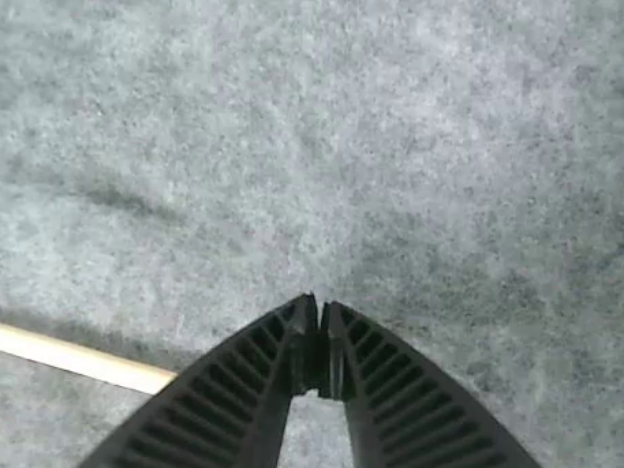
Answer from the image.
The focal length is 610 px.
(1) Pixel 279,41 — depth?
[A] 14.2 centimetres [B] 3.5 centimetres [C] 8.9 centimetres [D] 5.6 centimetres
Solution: A
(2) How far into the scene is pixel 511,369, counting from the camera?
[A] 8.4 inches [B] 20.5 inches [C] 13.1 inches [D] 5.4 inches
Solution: D
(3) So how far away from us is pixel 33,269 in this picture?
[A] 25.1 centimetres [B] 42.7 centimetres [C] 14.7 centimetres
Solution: C
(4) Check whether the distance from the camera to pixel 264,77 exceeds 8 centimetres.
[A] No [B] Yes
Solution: B
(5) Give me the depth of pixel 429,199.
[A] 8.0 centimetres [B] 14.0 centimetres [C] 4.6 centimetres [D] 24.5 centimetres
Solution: B
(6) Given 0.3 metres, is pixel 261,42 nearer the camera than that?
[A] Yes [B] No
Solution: A
